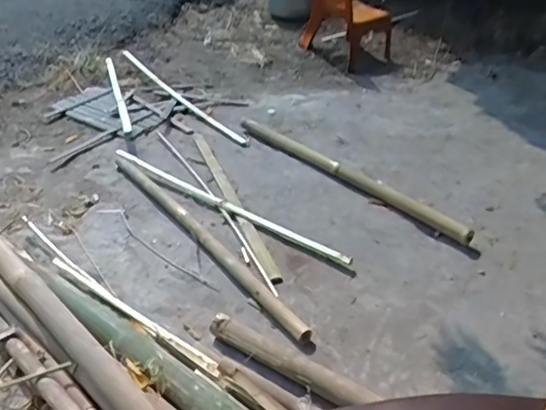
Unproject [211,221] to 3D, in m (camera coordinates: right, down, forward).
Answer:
(-0.172, 0.045, 1.541)

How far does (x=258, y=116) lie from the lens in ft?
7.33

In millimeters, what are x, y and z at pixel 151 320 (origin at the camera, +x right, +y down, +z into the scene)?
(-260, 246, 1189)

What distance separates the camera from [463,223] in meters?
1.57

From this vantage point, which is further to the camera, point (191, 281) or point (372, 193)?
point (372, 193)

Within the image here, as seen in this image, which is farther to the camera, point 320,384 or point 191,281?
point 191,281

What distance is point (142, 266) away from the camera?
1.37 m

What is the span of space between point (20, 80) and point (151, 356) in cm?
212.8

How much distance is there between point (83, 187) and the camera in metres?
1.76

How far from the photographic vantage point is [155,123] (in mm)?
2233

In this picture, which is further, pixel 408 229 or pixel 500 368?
pixel 408 229

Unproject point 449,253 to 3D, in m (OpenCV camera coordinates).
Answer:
(0.481, 0.133, 1.515)

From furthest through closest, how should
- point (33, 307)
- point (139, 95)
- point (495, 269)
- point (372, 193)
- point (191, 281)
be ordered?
point (139, 95) > point (372, 193) > point (495, 269) > point (191, 281) > point (33, 307)

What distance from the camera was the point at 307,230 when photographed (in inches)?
60.12

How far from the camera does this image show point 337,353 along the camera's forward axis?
1.14m

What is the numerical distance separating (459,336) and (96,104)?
6.117 feet

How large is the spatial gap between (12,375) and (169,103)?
156.2cm

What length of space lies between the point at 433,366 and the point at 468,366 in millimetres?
73

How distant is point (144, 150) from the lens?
6.712 ft

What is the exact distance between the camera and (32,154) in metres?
2.03

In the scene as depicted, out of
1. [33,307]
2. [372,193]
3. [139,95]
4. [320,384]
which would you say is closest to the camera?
[320,384]

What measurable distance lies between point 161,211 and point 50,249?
1.004ft

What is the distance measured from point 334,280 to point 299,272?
88 mm
